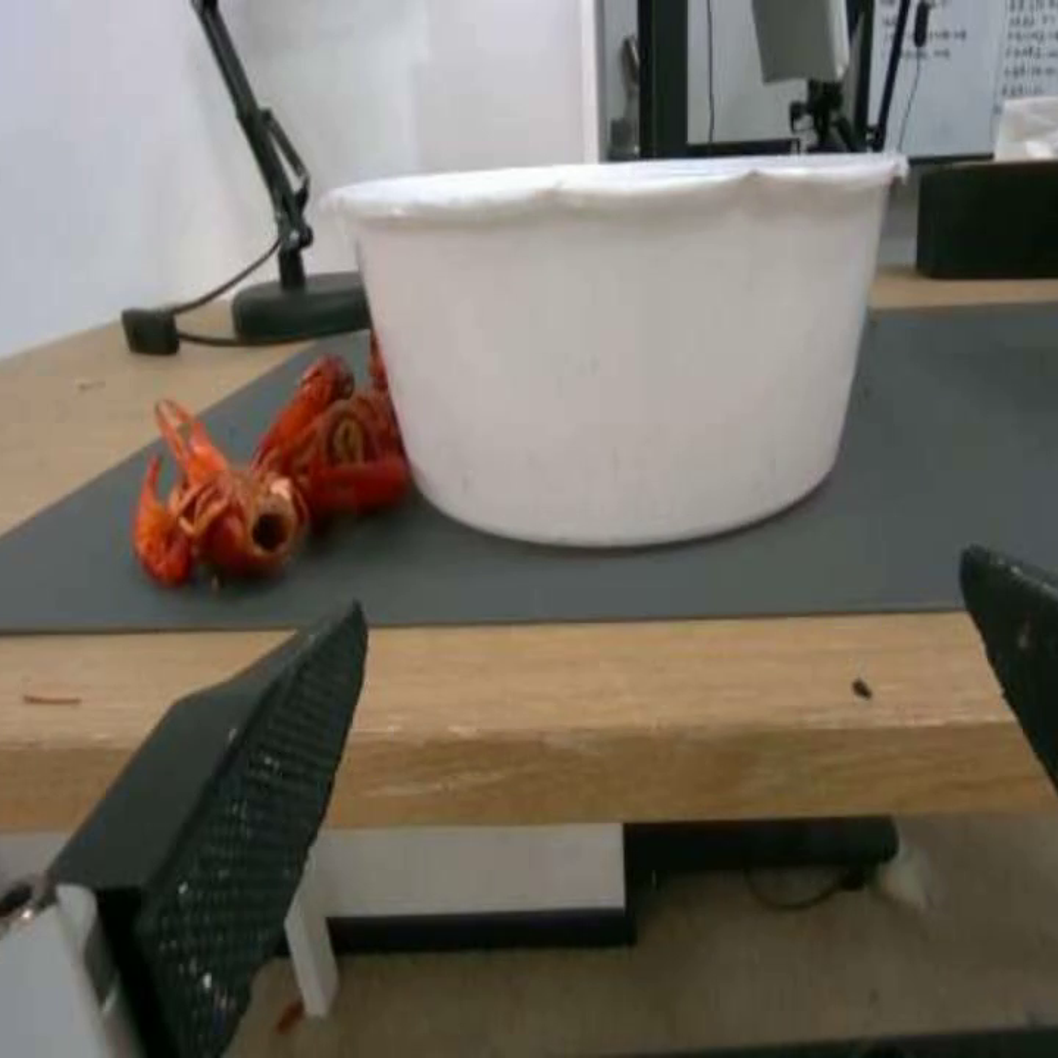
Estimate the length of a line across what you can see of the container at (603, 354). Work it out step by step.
Physical size ≈ 16.9 cm
Edge pixels: (386, 366), (859, 342)
Apparent size = √((859 − 386)² + (366 − 342)²) = 474 px
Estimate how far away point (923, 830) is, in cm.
116.1
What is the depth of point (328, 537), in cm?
26.7
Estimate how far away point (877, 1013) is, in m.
0.93
